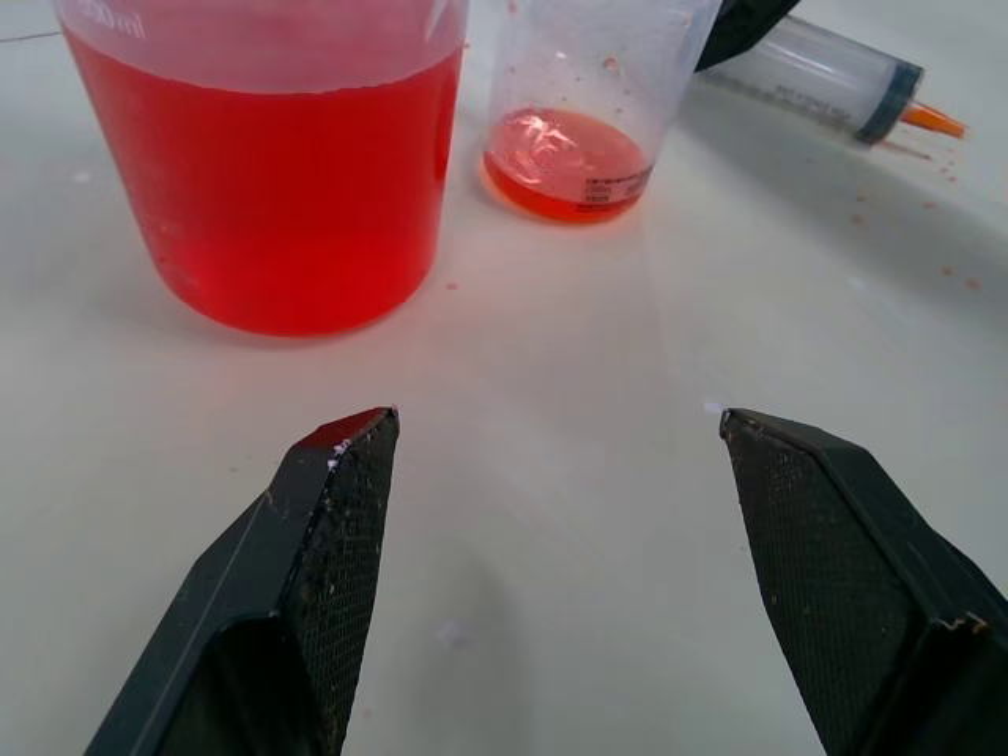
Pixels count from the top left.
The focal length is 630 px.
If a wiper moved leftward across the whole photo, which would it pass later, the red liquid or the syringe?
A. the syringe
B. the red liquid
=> B.
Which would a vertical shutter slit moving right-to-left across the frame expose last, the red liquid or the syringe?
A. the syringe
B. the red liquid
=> B.
